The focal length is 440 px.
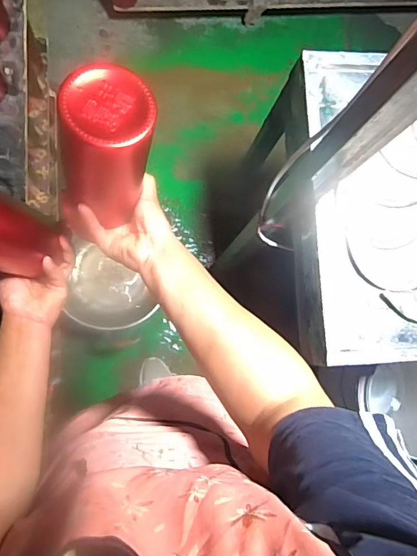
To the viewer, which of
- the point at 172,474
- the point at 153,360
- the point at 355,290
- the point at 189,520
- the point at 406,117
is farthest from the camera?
the point at 153,360

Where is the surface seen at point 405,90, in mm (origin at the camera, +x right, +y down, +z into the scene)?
(181, -172, 422)

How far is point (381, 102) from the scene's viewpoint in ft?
1.468

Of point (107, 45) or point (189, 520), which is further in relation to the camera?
point (107, 45)

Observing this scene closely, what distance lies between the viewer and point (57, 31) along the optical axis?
145.0 centimetres

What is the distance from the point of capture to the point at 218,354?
0.429 meters

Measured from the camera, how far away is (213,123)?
1517 mm

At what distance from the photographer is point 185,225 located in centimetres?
141.8

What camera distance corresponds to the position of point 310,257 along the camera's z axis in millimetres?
766

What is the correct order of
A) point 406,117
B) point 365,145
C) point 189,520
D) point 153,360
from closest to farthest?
1. point 189,520
2. point 406,117
3. point 365,145
4. point 153,360

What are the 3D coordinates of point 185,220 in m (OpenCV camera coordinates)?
(-0.077, -0.184, 1.418)

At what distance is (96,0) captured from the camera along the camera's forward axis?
148.8 cm

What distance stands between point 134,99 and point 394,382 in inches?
48.44

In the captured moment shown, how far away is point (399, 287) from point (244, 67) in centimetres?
119.0

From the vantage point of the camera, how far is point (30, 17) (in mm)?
1423

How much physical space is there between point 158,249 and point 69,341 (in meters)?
0.853

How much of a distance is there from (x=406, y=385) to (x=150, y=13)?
4.647ft

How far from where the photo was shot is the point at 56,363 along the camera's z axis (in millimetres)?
1232

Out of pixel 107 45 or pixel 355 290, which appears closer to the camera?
pixel 355 290

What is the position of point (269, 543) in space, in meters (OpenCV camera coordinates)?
(0.033, 0.144, 0.236)

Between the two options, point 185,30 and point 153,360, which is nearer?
point 153,360

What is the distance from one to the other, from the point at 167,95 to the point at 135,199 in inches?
51.86

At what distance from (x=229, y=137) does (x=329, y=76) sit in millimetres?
677
